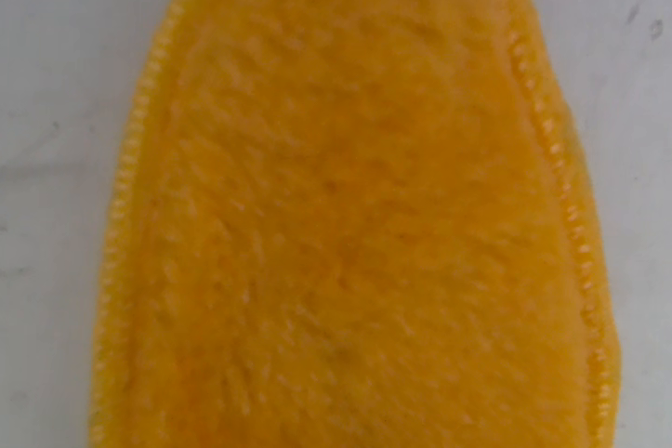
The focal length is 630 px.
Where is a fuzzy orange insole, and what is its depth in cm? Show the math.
Location: (354, 383)
Endpoints: (95, 364), (617, 364)
Span in pixels = 617 - 95 = 522 px
Real span ~ 7.9 cm
Distance = focal length * real span / span in pixels = 630 * 7.9 / 522 = 9.5 cm
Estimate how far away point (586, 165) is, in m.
0.10
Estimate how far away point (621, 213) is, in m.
0.10
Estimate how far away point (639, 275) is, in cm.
10.6
